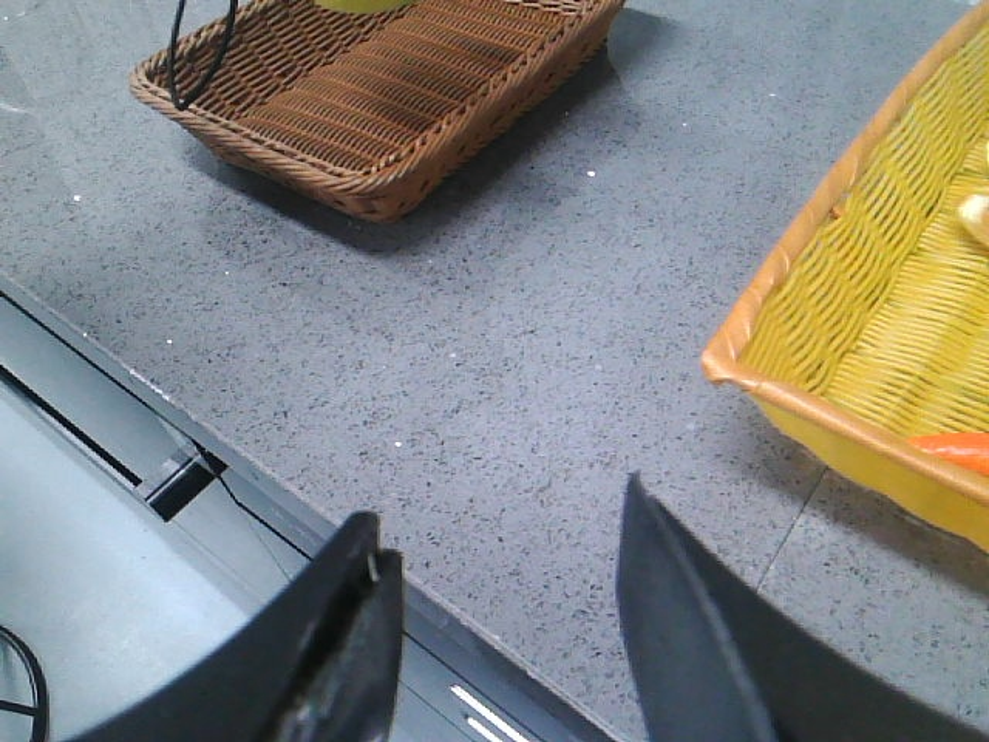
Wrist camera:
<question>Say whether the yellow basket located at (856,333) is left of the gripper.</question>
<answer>no</answer>
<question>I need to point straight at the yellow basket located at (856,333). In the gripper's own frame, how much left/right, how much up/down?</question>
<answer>177 mm right, then 53 mm down</answer>
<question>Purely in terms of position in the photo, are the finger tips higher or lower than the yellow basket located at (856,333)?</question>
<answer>lower</answer>
